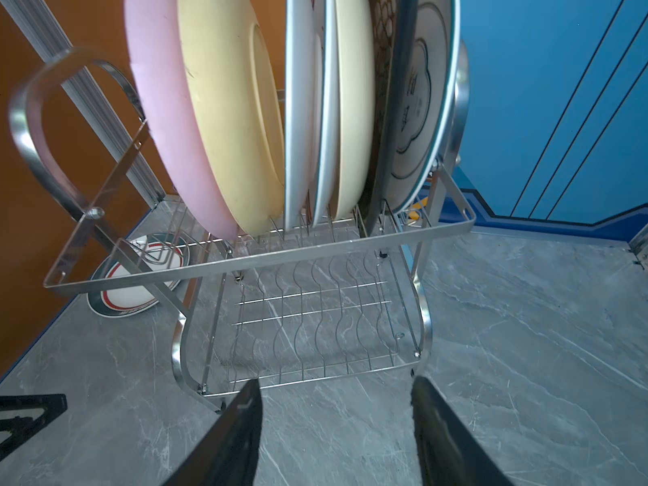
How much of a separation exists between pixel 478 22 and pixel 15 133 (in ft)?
1.726

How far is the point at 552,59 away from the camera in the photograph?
1.263 feet

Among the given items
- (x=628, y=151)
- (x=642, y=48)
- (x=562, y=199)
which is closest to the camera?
(x=642, y=48)

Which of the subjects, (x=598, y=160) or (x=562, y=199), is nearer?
(x=598, y=160)

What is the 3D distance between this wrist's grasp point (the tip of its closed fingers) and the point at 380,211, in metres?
0.141

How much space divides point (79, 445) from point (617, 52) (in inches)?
37.24

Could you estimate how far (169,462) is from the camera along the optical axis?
404 mm

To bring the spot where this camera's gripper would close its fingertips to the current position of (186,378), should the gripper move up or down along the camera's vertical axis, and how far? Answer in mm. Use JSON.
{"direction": "down", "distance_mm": 110}

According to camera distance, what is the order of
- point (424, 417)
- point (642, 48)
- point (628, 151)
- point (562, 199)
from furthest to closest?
point (562, 199) → point (628, 151) → point (642, 48) → point (424, 417)

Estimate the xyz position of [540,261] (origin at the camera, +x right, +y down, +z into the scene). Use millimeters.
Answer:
(439, 34, 533)

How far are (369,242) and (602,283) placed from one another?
0.584 metres

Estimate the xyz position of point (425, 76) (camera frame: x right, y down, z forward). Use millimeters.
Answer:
(65, -100, 170)

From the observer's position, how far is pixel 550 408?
384 mm

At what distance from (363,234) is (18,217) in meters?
0.691

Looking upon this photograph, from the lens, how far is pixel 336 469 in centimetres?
37.6

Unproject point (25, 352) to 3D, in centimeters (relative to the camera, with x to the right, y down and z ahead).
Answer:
(-57.3, 19.7, 56.0)

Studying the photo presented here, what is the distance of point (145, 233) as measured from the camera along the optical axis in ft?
2.302

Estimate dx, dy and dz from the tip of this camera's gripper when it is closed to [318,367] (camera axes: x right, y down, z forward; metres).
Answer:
(-0.012, 0.144, 0.362)

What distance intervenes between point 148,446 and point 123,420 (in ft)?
0.206

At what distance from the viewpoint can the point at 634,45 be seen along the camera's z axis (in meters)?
0.352

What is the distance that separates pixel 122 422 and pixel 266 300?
26.9 cm

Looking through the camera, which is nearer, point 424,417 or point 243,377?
point 424,417

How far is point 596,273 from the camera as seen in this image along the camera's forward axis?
19.79 inches

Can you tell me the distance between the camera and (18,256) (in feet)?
1.807

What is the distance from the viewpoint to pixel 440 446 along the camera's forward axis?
7.0 centimetres

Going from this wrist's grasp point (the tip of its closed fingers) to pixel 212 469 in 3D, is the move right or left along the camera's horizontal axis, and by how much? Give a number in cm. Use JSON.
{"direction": "left", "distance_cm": 2.8}

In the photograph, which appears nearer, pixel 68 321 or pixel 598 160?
pixel 598 160
